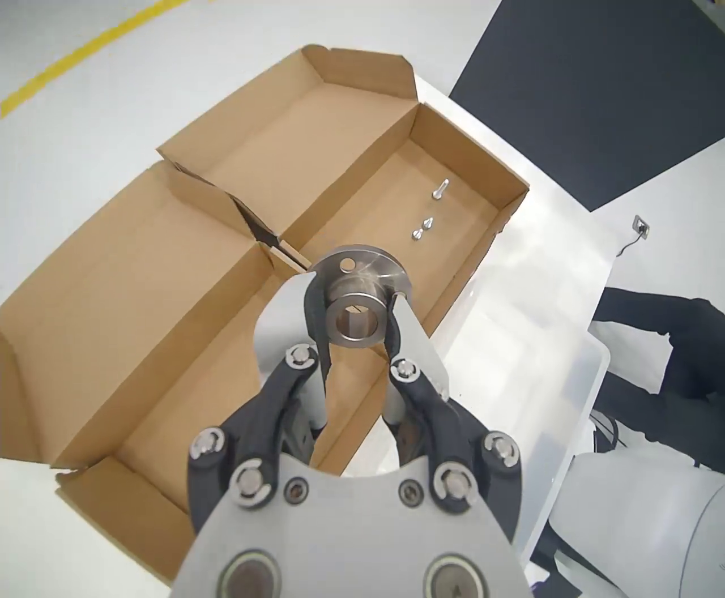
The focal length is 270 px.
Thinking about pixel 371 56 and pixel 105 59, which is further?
pixel 105 59

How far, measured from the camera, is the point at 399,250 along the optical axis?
41.1cm

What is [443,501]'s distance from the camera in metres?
0.056

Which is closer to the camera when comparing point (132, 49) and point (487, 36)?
point (487, 36)

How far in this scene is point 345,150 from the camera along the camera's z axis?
14.55 inches

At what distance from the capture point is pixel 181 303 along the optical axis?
29.2 centimetres

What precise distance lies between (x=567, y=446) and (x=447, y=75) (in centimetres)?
191.7

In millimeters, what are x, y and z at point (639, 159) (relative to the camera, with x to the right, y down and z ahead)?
(925, -461, 790)

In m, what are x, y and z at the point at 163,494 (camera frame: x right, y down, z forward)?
(-0.218, 0.221, 0.294)

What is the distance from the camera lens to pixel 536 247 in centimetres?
46.0

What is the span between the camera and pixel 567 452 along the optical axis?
0.288 metres

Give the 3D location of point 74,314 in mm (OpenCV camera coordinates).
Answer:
(-344, 15, 314)

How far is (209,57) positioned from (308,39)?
52.2 cm

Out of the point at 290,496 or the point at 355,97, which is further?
the point at 355,97

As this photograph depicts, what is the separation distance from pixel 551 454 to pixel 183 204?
1.954 ft

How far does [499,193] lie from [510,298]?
0.171m

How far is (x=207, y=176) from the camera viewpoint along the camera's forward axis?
1.333 feet

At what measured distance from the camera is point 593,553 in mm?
319

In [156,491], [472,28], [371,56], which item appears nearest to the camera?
[156,491]

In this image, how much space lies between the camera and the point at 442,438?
2.74 inches

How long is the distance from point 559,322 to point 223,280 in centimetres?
50.8

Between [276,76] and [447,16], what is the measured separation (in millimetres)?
2019

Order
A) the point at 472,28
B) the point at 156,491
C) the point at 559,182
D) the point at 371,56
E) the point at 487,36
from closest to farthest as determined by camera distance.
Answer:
the point at 156,491 → the point at 371,56 → the point at 487,36 → the point at 559,182 → the point at 472,28
